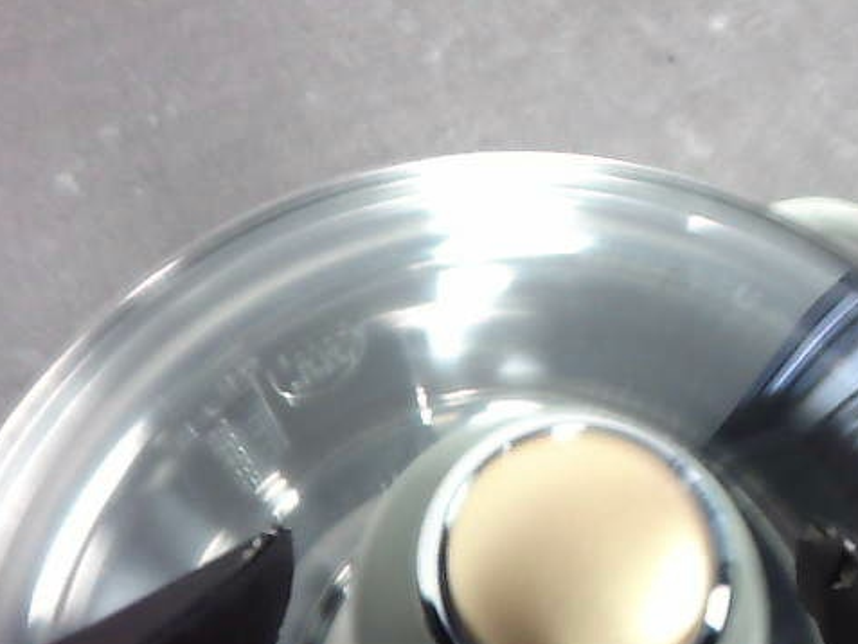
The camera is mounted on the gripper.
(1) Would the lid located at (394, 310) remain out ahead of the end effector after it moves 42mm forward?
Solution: yes
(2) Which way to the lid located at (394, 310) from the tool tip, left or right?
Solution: left
